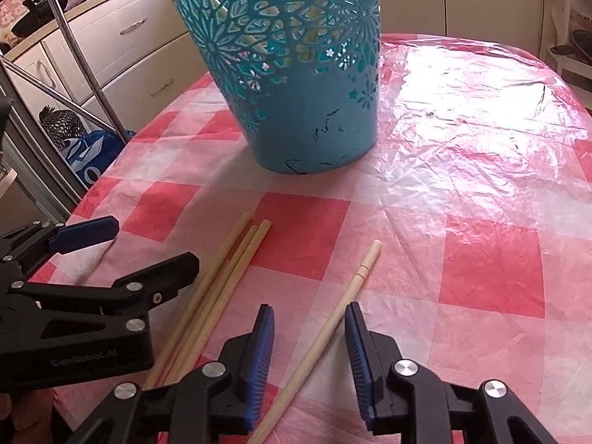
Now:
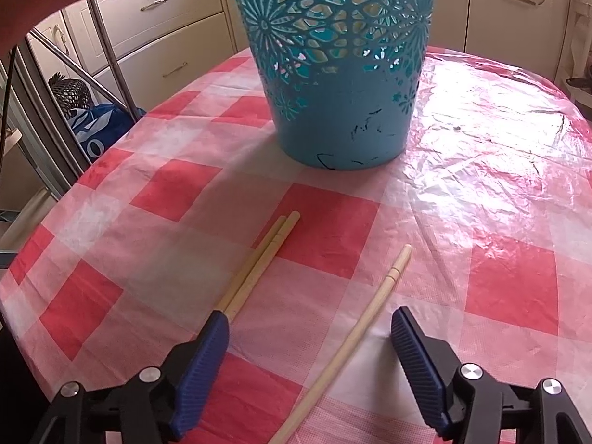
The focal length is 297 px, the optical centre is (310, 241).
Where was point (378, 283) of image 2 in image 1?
[348, 282]
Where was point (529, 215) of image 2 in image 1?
[508, 194]
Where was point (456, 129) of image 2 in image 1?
[429, 115]
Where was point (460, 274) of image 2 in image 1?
[433, 265]
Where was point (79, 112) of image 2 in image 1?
[72, 142]
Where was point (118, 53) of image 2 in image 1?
[101, 80]
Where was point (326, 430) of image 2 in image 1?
[303, 428]
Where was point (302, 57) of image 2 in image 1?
[250, 71]
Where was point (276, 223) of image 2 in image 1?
[251, 233]
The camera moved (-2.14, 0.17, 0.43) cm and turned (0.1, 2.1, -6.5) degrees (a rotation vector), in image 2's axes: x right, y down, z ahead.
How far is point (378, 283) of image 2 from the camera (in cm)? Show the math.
Match in image 1: (348, 282)
Lens distortion: small
With the camera's turn undone = (348, 282) rotated by (-0.1, -2.1, 6.5) degrees = (332, 286)
Disparity in x = 332 - 378 = -46 px
Pixels from centre = 332 - 310 = 22 px
Depth = (focal length * move right - pixels from centre * move ahead) / disparity = (297 * (-2.14) - 22 * 0.43) / (-46) = (-635.58 - 9.46) / (-46) = -645.04 / (-46) = 14.0 cm
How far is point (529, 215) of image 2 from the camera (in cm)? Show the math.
Match in image 1: (508, 194)
Lens distortion: too large to triangulate
Estimated depth ≈ 15.1 cm
